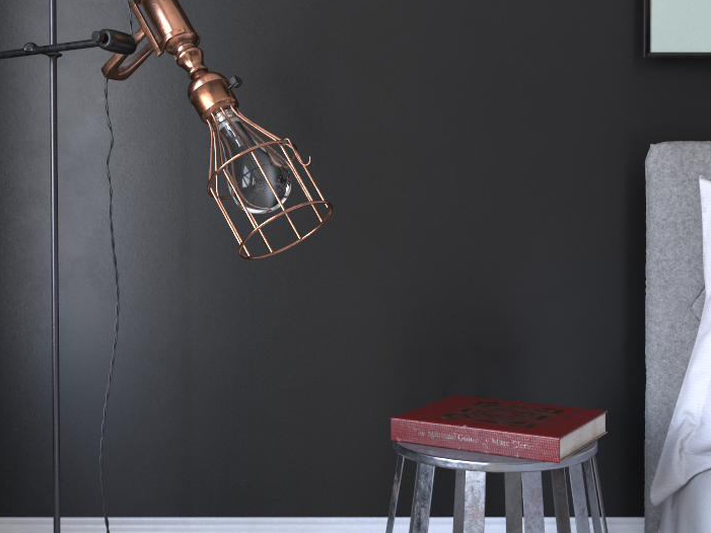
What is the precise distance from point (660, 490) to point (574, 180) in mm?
807

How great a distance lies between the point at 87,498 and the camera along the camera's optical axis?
2419 millimetres

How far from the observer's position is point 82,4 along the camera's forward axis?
2364 millimetres

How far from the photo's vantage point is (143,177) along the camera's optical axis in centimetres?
237

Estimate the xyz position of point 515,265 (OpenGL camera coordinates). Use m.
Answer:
(0.42, 0.00, -2.32)

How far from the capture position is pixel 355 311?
235 centimetres

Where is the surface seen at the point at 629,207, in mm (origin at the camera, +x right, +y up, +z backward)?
(713, 154, -2301)

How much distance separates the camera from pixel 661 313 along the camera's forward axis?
216cm

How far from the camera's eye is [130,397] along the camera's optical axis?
240 centimetres

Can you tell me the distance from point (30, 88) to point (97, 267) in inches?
19.5

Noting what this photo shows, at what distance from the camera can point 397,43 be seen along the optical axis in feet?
7.61

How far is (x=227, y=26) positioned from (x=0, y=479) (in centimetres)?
133

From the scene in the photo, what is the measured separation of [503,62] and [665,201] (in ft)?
1.80

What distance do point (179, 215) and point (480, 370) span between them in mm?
884

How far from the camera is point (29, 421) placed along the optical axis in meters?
2.42

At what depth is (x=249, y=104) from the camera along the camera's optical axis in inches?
92.5

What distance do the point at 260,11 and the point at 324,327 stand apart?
2.75ft

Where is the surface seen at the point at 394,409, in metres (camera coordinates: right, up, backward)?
(0.10, -0.38, -2.36)
